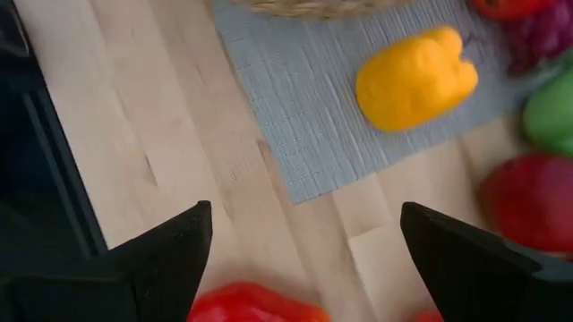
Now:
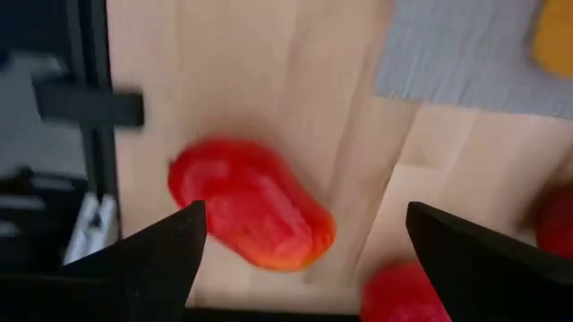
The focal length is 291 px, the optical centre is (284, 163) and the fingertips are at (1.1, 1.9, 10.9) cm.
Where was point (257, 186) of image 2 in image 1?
[252, 316]
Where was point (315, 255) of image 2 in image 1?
out of view
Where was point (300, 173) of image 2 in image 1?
[282, 286]
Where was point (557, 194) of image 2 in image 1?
[484, 187]
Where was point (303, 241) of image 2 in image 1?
out of view
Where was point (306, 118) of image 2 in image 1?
[261, 244]
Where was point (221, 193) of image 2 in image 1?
out of view
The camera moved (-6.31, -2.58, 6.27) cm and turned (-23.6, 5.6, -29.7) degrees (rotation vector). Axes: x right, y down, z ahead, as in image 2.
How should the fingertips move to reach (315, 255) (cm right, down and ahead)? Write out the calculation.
Same point in image 1: out of view, so can't triangulate
Depth by eye ≈ 18.4 cm
Right of the camera = (x - centre x) * depth / focal length = (315 - 284) * 18.4 / 291 = 2.0 cm
Down from the camera = (y - centre y) * depth / focal length = (255 - 163) * 18.4 / 291 = 5.8 cm
From the fingertips = (right, down, depth) - fingertips = (2.0, 5.8, 18.4) - (1.1, 1.9, 10.9) = (0.9, 3.9, 7.5) cm
Is that point where the fingertips would close? no
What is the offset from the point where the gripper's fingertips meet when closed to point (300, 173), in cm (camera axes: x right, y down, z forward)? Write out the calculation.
Same point in image 1: (282, 286)
Lens distortion: small
Without the rotation = (282, 286) rotated by (23.6, -5.6, 29.7) degrees = (228, 142)
Parallax in x = 228 - 300 = -72 px
Pixels from centre = 228 - 284 = -56 px
Depth = (focal length * move right - pixels from centre * move ahead) / parallax = (291 * (-6.31) - (-56) * 6.27) / (-72) = (-1836.21 - (-351.12)) / (-72) = -1485.09 / (-72) = 20.6 cm
Right of the camera = (x - centre x) * depth / focal length = (300 - 284) * 20.6 / 291 = 1.1 cm
Down from the camera = (y - centre y) * depth / focal length = (173 - 163) * 20.6 / 291 = 0.7 cm
From the fingertips = (right, down, depth) - fingertips = (1.1, 0.7, 20.6) - (1.1, 1.9, 10.9) = (0.0, -1.2, 9.7) cm
Is that point where the fingertips would close? no
